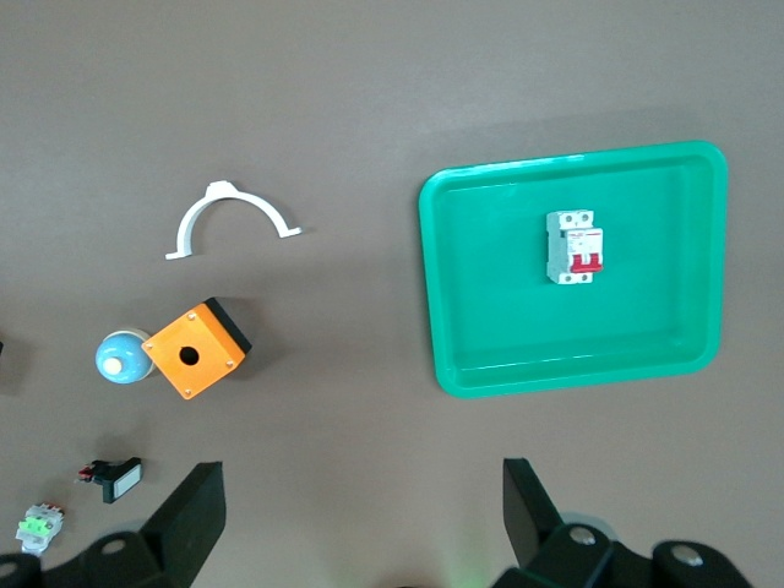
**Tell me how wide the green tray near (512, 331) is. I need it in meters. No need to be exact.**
0.33 meters.

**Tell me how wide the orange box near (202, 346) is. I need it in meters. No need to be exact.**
0.09 meters.

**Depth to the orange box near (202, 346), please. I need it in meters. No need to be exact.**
0.50 meters.

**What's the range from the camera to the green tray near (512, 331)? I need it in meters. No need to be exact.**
0.56 meters.

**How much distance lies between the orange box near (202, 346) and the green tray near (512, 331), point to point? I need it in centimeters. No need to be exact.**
35 centimeters.

